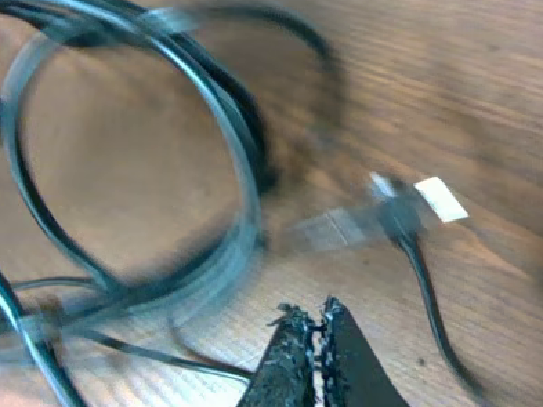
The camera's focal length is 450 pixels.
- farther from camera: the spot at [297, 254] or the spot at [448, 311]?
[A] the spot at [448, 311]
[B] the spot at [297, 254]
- B
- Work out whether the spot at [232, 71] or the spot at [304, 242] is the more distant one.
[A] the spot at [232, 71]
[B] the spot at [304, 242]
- A
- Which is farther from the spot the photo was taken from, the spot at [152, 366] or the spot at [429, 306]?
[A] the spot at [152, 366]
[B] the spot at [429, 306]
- A
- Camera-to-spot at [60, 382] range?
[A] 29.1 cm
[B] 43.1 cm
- A
